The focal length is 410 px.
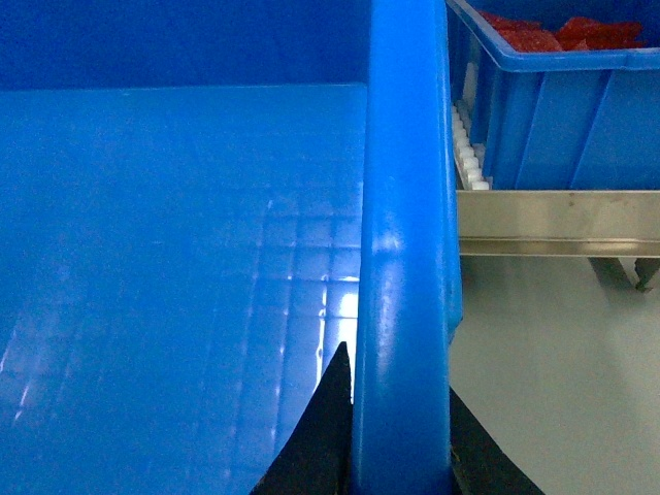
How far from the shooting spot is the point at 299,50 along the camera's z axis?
277mm

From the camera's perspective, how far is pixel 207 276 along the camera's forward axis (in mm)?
257

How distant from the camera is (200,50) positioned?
0.28 m

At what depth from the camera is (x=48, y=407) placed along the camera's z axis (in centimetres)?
23.3

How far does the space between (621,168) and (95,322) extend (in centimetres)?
55.3

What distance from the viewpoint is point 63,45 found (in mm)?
286

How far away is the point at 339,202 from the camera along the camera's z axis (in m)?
0.27

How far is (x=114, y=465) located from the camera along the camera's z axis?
216 millimetres

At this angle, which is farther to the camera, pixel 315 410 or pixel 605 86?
pixel 605 86

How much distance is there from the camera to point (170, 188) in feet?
0.93

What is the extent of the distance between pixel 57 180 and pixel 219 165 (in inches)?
4.71

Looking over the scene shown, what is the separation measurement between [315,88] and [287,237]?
0.385 ft

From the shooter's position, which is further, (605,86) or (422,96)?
(605,86)

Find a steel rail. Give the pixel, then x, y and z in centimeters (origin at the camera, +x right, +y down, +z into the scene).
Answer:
[558, 221], at (27.7, -4.4, 52.2)

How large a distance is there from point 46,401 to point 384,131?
25.5 centimetres

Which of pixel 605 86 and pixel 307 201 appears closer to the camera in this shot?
pixel 307 201

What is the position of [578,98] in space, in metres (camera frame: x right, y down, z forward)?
(0.250, -0.165, 0.430)

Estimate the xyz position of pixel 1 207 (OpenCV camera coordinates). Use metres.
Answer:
(-0.239, -0.034, 0.293)
